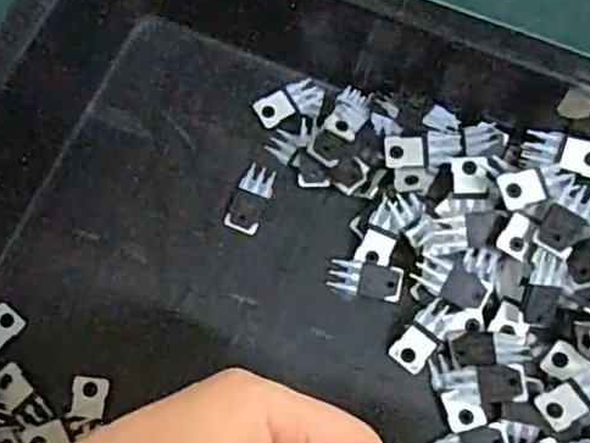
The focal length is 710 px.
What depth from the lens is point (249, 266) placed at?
0.339m

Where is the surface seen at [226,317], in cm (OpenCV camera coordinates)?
(-3.3, 4.5, 33.3)

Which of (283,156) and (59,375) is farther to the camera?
(283,156)

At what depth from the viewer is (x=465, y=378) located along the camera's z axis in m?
0.319

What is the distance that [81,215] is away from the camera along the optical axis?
33.9 centimetres

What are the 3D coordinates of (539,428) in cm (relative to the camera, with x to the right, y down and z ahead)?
(10.4, 8.8, 31.4)

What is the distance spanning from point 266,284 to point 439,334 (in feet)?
0.267

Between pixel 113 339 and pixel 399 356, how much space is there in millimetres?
130

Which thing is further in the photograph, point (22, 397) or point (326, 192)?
point (326, 192)

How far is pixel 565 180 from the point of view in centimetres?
31.0

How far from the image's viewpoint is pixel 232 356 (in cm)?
32.7

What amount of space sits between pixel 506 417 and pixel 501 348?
1.16 inches

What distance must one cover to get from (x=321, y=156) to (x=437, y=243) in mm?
67

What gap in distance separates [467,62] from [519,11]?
0.257 ft

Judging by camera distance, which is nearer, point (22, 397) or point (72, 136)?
point (22, 397)

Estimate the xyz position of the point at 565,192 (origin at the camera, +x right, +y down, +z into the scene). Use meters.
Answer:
(0.114, -0.013, 0.308)

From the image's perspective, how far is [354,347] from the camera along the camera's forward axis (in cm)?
32.8

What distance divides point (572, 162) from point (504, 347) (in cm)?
8.6

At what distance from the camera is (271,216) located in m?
0.345

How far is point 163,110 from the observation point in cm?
35.8

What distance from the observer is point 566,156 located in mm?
320
